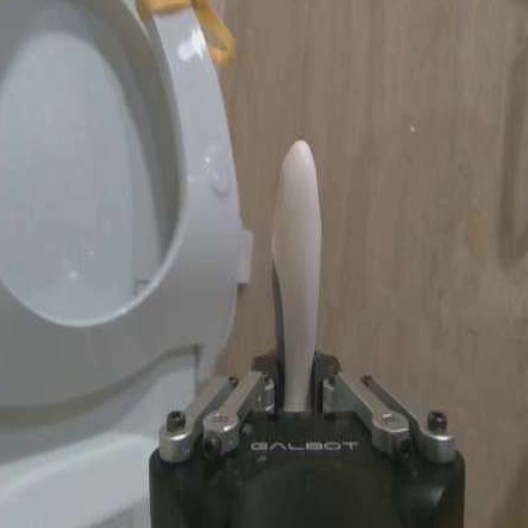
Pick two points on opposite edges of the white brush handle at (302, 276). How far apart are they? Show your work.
Real size: about 1.9 cm
Edges: (277, 276), (319, 276)
Size in the image = 319 - 277 = 42 px
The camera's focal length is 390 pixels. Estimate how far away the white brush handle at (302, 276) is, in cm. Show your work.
Depth = focal length * real size / size in the image = 390 * 1.9 / 42 = 17.6 cm
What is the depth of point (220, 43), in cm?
54.6
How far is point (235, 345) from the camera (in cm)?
90.7
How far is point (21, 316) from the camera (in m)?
0.31
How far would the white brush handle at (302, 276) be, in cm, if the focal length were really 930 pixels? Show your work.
Depth = focal length * real size / size in the image = 930 * 1.9 / 42 = 42.1 cm
